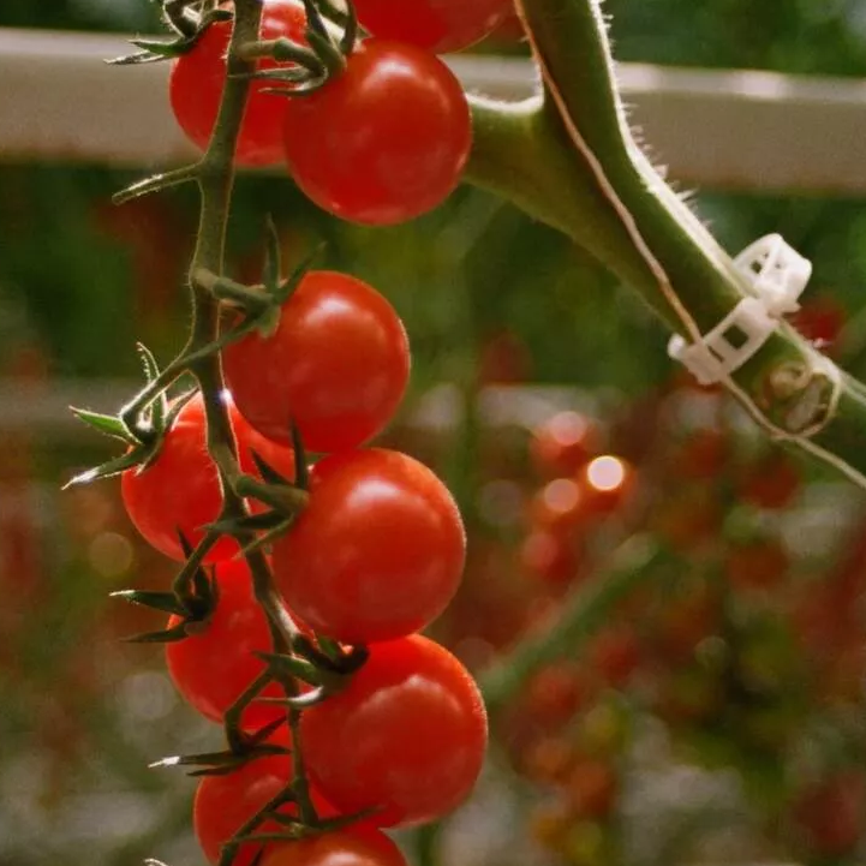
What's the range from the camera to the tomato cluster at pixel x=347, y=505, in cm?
In this image, the depth of the tomato cluster at pixel x=347, y=505 is roughly 40.4 centimetres.
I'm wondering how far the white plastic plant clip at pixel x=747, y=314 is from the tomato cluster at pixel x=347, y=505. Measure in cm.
The distance of the tomato cluster at pixel x=347, y=505 from the white plastic plant clip at pixel x=747, y=314 is about 8.8 centimetres.
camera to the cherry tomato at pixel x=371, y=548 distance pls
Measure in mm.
The camera sees the cherry tomato at pixel x=371, y=548 at a depth of 400 millimetres.
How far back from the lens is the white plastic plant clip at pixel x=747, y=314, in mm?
The white plastic plant clip at pixel x=747, y=314 sits 459 millimetres from the camera.
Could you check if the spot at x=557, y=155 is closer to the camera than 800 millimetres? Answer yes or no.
Yes
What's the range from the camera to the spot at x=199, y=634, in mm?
The spot at x=199, y=634 sits 424 millimetres from the camera.
